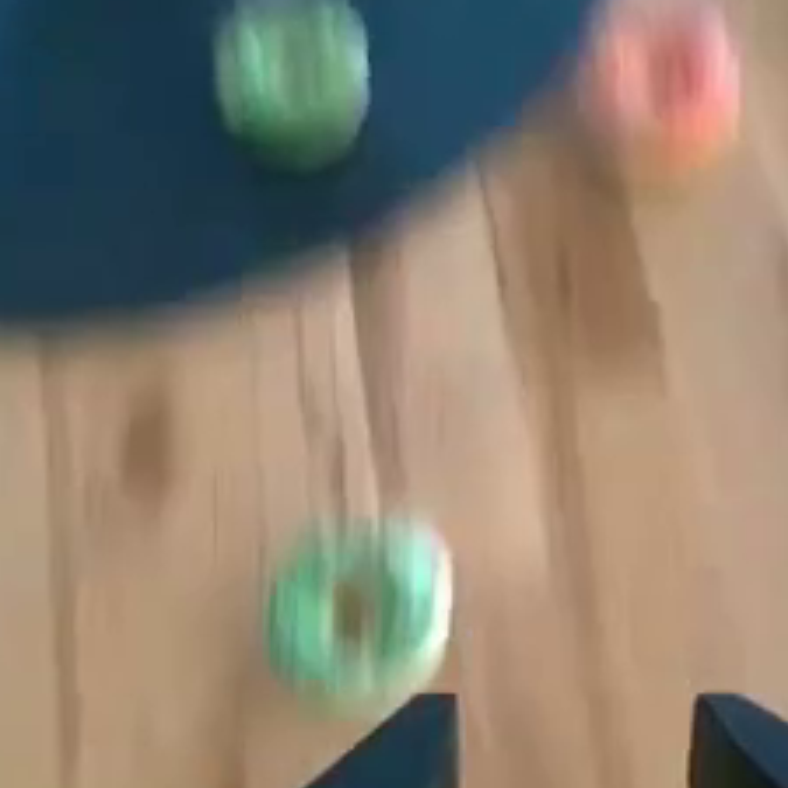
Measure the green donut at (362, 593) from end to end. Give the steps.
Physical size: about 4.6 cm
Endpoints: (267, 616), (450, 616)
Size in the image = 450 - 267 = 183 px
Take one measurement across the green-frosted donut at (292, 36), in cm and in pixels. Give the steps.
Physical size: about 4.6 cm
Endpoints: (218, 75), (369, 75)
Size in the image = 369 - 218 = 151 px
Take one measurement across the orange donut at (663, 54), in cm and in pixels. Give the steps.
Physical size: about 4.5 cm
Endpoints: (582, 98), (736, 89)
Size in the image = sqrt((736 - 582)^2 + (98 - 89)^2) = 154 px
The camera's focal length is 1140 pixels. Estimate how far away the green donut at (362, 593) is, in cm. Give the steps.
Distance = focal length * physical size / size in the image = 1140 * 4.6 / 183 = 28.7 cm
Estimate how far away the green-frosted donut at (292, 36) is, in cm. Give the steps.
Distance = focal length * physical size / size in the image = 1140 * 4.6 / 151 = 34.7 cm
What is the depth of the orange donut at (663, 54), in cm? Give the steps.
Distance = focal length * physical size / size in the image = 1140 * 4.5 / 154 = 33.3 cm
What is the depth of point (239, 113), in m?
0.35
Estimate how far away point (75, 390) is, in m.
0.34
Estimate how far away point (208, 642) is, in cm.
30.6
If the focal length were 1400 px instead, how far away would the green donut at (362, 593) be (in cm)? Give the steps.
Distance = focal length * physical size / size in the image = 1400 * 4.6 / 183 = 35.2 cm
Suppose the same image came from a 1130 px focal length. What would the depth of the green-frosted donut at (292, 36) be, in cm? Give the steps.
Distance = focal length * physical size / size in the image = 1130 * 4.6 / 151 = 34.4 cm
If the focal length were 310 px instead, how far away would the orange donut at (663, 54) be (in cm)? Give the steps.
Distance = focal length * physical size / size in the image = 310 * 4.5 / 154 = 9.1 cm
